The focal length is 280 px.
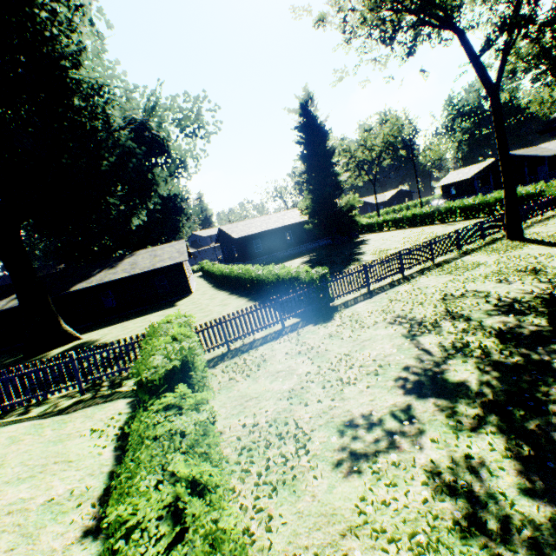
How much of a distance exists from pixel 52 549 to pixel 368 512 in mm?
4473

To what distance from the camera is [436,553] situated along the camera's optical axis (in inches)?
126

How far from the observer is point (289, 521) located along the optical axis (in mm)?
4035

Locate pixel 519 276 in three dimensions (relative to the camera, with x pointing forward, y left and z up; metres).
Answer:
(10.58, -9.21, 0.05)

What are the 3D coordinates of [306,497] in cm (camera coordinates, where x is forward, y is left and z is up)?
(433, -44, -342)

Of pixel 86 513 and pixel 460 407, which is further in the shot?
pixel 460 407

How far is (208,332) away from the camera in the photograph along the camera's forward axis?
35.6ft

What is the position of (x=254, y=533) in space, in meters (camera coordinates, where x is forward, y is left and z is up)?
(3.99, 0.33, -3.67)

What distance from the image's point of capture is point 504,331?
7270 millimetres

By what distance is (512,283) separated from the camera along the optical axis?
1030 cm

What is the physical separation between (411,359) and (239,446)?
4727 mm

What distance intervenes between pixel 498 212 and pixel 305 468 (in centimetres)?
3256

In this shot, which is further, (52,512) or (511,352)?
(511,352)

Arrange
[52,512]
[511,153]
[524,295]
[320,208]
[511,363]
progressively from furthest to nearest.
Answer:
[511,153] → [320,208] → [524,295] → [511,363] → [52,512]

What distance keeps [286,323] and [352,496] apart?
331 inches

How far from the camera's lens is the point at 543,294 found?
8.80 meters

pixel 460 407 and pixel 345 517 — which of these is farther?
pixel 460 407

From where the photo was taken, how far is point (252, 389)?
25.6ft

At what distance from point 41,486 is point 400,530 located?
603cm

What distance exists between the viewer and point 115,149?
645 inches

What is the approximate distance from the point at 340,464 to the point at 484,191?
63.7 meters

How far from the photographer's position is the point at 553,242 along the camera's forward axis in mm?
13781

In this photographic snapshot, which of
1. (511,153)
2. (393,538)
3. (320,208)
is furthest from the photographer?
(511,153)
